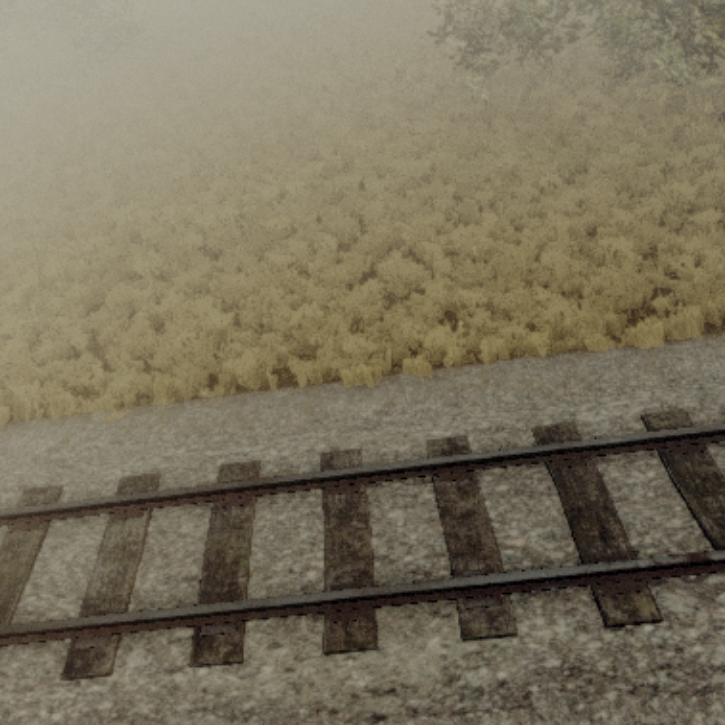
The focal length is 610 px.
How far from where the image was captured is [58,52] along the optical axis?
30.6 meters

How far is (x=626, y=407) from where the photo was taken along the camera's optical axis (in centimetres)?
844

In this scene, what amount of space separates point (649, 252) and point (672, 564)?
7080mm

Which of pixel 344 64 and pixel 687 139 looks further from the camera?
pixel 344 64

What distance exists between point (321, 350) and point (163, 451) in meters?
3.00

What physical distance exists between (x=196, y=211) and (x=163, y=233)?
91cm

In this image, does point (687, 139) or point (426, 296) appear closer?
point (426, 296)

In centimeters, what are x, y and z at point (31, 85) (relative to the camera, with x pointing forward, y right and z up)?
(2609, -1528, 1280)

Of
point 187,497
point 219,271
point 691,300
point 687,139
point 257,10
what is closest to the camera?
point 187,497

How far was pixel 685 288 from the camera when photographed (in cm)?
1031

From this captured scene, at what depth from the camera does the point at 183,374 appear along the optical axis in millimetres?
10255

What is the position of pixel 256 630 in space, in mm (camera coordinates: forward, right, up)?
(6904, -1153, -2775)

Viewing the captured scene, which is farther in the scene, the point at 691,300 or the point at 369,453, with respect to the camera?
the point at 691,300

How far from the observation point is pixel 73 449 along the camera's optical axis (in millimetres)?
9287

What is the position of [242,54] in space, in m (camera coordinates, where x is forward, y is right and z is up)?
(25.03, -5.26, 13.50)

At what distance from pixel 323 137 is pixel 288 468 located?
11428mm

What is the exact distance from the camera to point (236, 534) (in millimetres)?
7690

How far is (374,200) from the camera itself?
14.7m

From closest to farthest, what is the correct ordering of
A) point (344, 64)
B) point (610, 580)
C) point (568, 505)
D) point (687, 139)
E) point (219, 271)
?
1. point (610, 580)
2. point (568, 505)
3. point (219, 271)
4. point (687, 139)
5. point (344, 64)

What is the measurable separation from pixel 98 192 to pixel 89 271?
157 inches

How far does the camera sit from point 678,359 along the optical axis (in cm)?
914

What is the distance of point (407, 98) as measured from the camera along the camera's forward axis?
18.2 m

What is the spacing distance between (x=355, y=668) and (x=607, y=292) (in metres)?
7.06
